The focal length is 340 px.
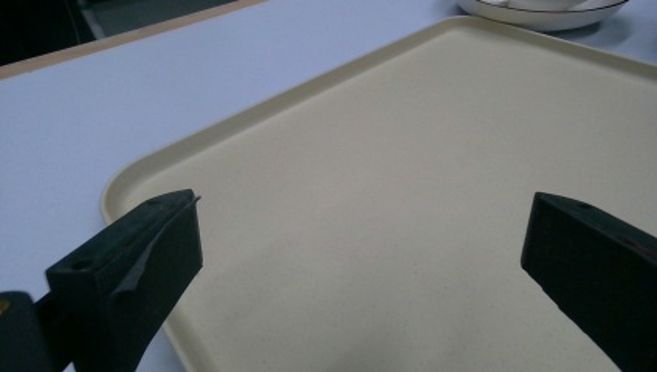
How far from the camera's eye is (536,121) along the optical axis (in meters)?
0.244

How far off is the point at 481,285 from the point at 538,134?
13.5 centimetres

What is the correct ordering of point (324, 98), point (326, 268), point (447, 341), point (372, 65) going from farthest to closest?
point (372, 65) > point (324, 98) > point (326, 268) > point (447, 341)

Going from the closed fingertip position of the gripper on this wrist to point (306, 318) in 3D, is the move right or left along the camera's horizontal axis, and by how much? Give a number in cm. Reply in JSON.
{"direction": "left", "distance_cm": 2.0}

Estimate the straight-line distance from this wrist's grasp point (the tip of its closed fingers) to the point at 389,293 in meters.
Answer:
0.063

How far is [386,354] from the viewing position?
0.138 metres

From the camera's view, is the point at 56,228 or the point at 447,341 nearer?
the point at 447,341

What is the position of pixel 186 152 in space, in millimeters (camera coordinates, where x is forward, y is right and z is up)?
(222, -94, 22)

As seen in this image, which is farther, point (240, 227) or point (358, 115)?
point (358, 115)

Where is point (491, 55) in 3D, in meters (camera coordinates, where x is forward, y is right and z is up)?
(0.316, 0.154, 0.124)

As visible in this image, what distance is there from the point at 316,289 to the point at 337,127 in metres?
0.125

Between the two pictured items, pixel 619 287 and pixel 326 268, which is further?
pixel 326 268

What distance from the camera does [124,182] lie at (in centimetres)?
20.3

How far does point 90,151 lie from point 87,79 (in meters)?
0.114

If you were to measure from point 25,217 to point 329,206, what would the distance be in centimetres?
17.6

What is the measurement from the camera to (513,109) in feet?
0.834

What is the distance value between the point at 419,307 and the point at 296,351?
0.187ft

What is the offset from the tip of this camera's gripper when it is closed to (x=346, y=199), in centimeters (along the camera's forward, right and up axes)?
(8.3, 0.1, 0.0)

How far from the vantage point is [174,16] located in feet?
4.736

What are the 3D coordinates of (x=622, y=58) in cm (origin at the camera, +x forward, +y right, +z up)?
(27.9, 24.5, 10.7)

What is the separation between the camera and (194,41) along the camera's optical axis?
1.169 ft

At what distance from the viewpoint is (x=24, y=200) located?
0.202m

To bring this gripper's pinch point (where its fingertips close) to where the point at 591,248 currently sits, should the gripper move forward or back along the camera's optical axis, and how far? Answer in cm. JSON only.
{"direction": "back", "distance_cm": 4.3}

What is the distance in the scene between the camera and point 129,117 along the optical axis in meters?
0.262

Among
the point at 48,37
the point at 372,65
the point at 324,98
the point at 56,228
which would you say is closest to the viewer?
the point at 56,228

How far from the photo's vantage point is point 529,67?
0.976 ft

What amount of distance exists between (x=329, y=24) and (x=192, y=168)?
0.839 feet
